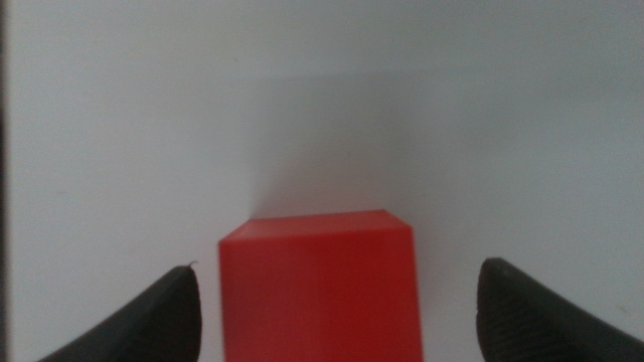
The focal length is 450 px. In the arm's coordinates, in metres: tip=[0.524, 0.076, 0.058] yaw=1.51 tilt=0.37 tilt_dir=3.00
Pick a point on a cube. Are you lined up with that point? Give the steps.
Cube: pixel (317, 292)
Going straight down, the gripper lands at: (340, 290)
Gap right in the image ≈ -0.007 m
Gap up in the image ≈ 0.000 m
Image right, in the arm's axes = (cos(yaw), sin(yaw)) = (cos(1.51), sin(1.51)) = (0.061, 0.998)
Image up, in the arm's axes = (-sin(yaw), cos(yaw)) = (-0.998, 0.061)
Move = gap right × image right + gap up × image up = -0.007 × (0.061, 0.998) + 0.000 × (-0.998, 0.061) = (0.000, -0.007) m
Goal = tip + move = (0.524, 0.076) + (0.000, -0.007) = (0.524, 0.069) m
Length of the move = √(0.000² + (-0.007)²) = 0.007 m
Lined up (within 0.02 m)? 0.007 < 0.02, so yes
